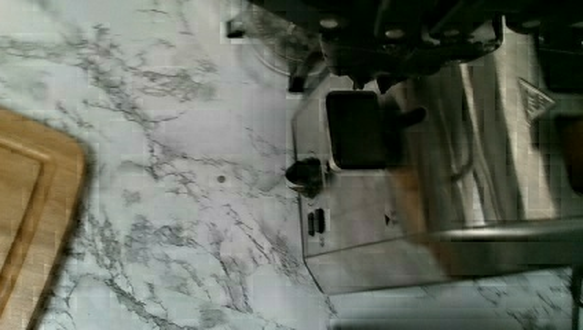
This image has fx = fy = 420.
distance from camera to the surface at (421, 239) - 19.3 cm
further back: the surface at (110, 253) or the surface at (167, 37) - The surface at (167, 37)
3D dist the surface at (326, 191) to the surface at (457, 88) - 10.9 cm
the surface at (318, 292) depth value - 32.8 cm
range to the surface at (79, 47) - 32.1 cm
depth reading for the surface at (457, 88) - 18.9 cm
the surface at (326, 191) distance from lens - 26.9 cm
